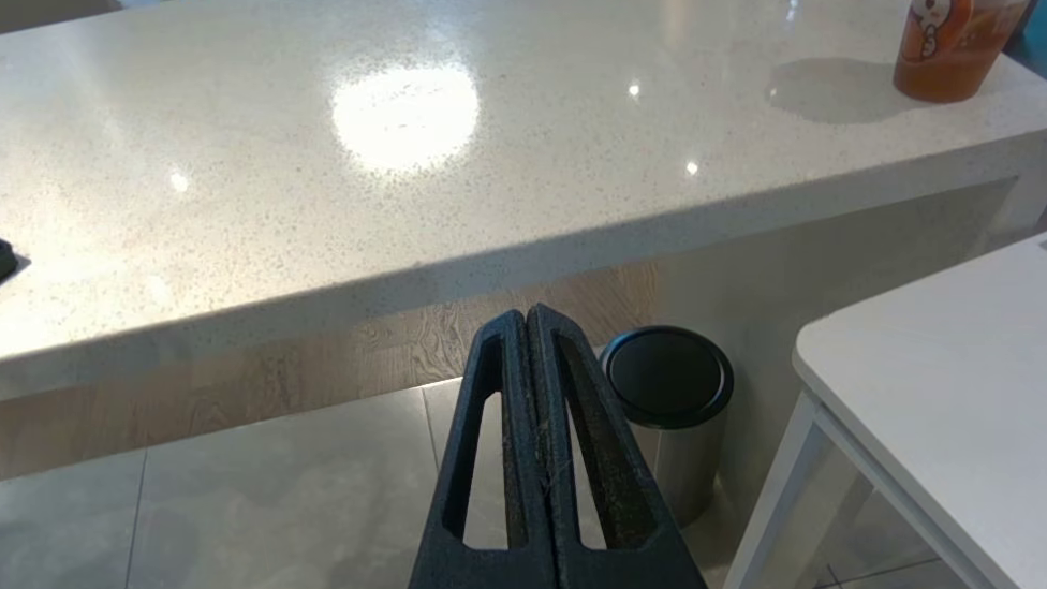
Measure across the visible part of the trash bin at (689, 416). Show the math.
Real span ≈ 25.3 cm
Endpoints: (647, 327), (716, 471)
Span in pixels = sqrt((716 - 647)^2 + (471 - 327)^2) = 160 px
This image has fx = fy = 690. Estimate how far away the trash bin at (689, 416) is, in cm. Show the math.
Distance from the camera = focal length * real span / span in pixels = 690 * 25.3 / 160 = 109.1 cm
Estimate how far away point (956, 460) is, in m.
0.445
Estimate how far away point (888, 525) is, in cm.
114.7
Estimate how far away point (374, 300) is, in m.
0.469
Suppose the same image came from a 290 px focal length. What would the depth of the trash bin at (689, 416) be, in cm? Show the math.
Distance from the camera = focal length * real span / span in pixels = 290 * 25.3 / 160 = 45.9 cm
